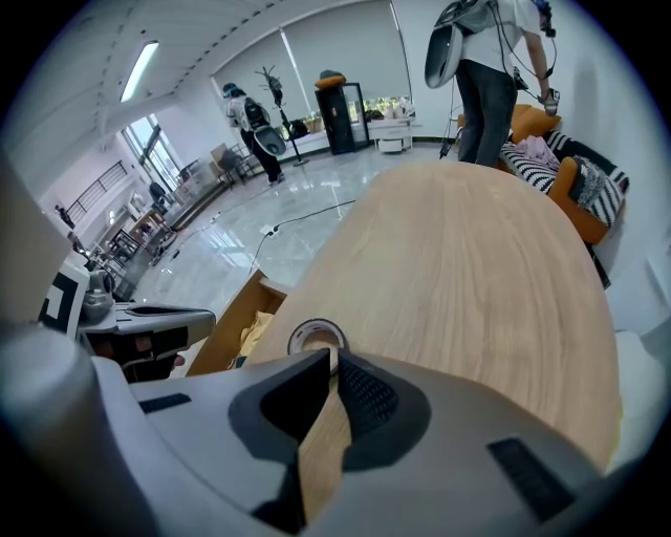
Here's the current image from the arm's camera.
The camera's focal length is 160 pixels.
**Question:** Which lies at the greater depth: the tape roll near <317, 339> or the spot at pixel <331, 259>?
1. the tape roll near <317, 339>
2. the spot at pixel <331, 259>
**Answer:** 2. the spot at pixel <331, 259>

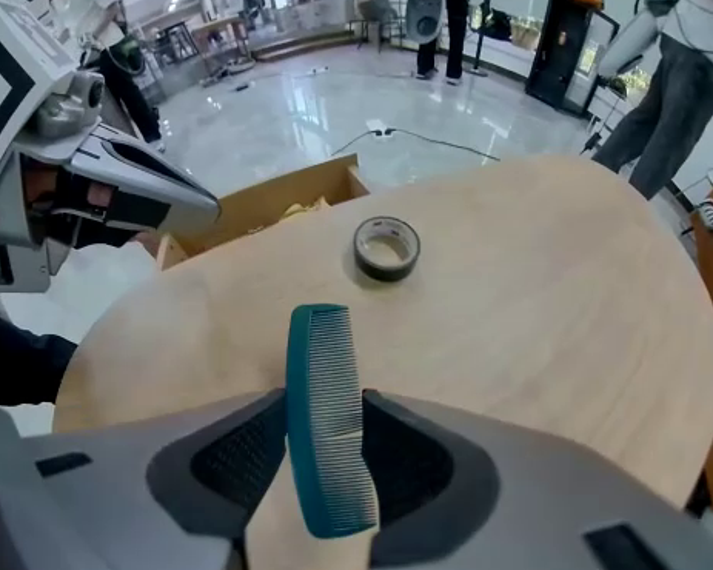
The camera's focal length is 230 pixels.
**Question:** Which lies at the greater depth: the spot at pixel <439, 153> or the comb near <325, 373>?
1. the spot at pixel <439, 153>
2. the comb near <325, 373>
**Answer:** 1. the spot at pixel <439, 153>

